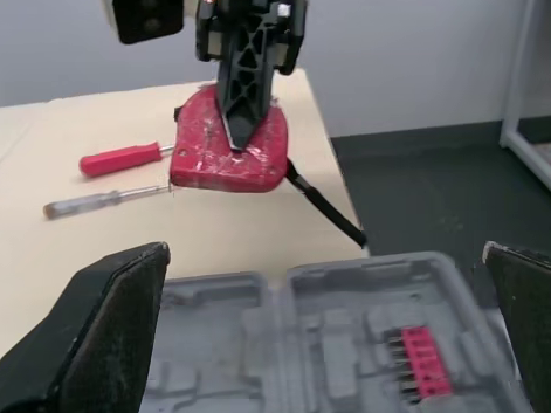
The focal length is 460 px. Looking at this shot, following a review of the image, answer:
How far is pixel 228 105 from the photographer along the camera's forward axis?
0.237 meters

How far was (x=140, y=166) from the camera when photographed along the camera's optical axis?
50.3 centimetres

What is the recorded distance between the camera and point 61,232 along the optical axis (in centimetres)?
42.4

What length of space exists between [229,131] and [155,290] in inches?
5.99

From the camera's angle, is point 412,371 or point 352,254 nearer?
point 412,371

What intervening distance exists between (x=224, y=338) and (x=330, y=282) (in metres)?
0.079

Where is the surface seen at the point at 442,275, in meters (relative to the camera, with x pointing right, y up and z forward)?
(0.111, -0.046, 0.302)

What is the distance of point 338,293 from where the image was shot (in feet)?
1.015

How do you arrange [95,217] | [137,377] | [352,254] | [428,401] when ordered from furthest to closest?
[95,217]
[352,254]
[428,401]
[137,377]

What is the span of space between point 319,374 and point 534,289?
7.66 inches

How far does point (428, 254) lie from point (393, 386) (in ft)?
0.322

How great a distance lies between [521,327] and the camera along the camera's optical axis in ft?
0.281

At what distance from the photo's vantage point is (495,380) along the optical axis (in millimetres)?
243

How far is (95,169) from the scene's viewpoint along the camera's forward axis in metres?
0.483

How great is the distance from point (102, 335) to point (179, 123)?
0.183 m

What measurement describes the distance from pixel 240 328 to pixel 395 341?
0.096 m

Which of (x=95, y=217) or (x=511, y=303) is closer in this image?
(x=511, y=303)

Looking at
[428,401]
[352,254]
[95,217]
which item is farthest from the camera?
[95,217]

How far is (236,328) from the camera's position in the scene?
0.294 metres

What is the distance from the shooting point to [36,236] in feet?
1.392

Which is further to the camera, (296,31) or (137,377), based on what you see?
(296,31)

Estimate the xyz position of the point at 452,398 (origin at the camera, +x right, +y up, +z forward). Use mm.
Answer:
(91, -99, 232)

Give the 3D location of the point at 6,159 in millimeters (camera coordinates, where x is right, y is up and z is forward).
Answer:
(-323, 56, 561)
